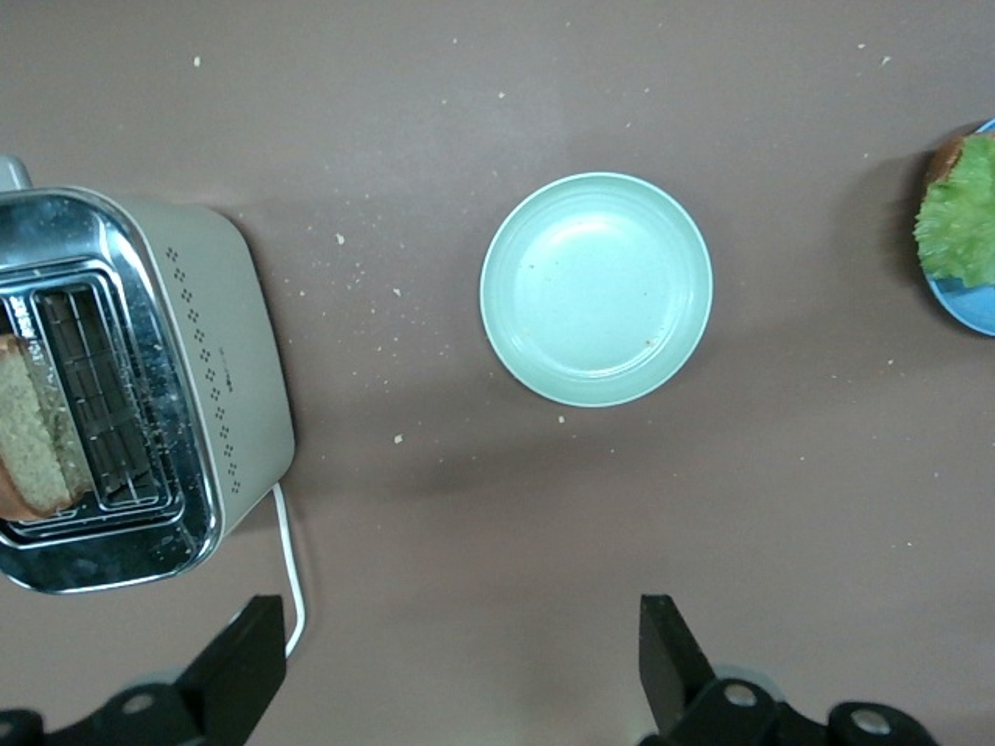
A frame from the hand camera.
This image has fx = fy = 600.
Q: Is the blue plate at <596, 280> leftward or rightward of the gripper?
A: Right, no doubt.
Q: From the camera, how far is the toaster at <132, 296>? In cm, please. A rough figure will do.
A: Looks like 35 centimeters.
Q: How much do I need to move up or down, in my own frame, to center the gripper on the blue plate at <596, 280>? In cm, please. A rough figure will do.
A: Offset is 12 centimeters up.
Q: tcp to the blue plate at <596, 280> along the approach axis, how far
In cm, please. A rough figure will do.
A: Close to 38 centimeters.
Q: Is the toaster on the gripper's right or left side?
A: Looks like left.
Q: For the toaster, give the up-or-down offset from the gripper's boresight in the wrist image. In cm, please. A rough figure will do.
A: Moving 9 centimeters up aligns it.
